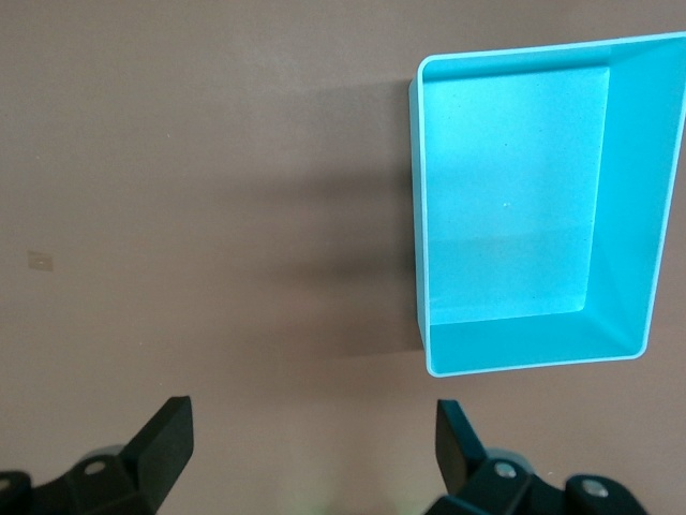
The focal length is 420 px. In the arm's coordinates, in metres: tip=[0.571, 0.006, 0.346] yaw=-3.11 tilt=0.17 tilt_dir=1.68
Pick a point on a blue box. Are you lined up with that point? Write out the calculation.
Blue box: pixel (547, 145)
Spot straight below the gripper: (329, 226)
Gap right in the image ≈ 0.254 m
Gap up in the image ≈ 0.091 m
Image right, in the arm's axes = (cos(yaw), sin(yaw)) = (cos(-3.11), sin(-3.11)) = (-1.000, -0.032)
Image up, in the arm's axes = (-sin(yaw), cos(yaw)) = (0.032, -1.000)
Move = gap right × image right + gap up × image up = 0.254 × (-1.000, -0.032) + 0.091 × (0.032, -1.000) = (-0.251, -0.099) m
New position = tip + move = (0.571, 0.006) + (-0.251, -0.099) = (0.320, -0.093) m
Distance to move = √((-0.251)² + (-0.099)²) = 0.270 m
Lined up (within 0.02 m)? 0.270 ≥ 0.02, so no
